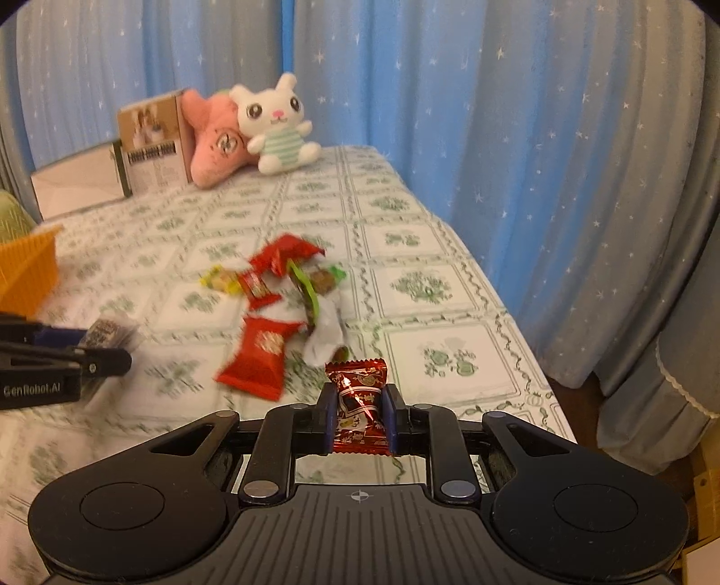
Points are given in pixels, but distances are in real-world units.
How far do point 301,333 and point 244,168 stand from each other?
473 mm

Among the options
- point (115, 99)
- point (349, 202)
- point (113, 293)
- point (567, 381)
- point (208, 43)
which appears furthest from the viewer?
point (567, 381)

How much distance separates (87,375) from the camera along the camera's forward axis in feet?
0.466

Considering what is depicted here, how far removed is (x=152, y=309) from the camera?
0.278 m

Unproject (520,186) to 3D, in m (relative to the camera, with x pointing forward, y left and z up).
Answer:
(0.736, -0.407, 0.316)

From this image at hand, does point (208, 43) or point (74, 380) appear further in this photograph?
point (208, 43)

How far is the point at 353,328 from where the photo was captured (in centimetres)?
26.1

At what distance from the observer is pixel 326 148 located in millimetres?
691

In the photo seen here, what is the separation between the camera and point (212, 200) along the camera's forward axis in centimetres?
46.2

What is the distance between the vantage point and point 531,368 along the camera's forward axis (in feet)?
0.732

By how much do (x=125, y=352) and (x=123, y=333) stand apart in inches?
0.64

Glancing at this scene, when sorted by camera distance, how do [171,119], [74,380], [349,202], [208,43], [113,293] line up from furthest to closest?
[208,43], [171,119], [349,202], [113,293], [74,380]

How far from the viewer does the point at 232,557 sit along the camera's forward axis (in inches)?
1.51

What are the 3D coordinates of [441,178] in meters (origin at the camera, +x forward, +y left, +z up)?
(0.791, -0.210, 0.337)

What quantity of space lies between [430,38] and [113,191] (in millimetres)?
747

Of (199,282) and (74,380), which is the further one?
(199,282)

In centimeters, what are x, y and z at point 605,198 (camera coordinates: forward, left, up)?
(71.4, -69.0, 31.5)

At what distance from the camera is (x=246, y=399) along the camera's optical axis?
0.685 feet

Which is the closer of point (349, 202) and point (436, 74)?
point (349, 202)

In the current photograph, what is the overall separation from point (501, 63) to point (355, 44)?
0.322 meters

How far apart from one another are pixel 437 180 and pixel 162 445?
2.793ft

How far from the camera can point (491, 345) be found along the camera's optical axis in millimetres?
243

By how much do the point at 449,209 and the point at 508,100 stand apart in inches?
13.14
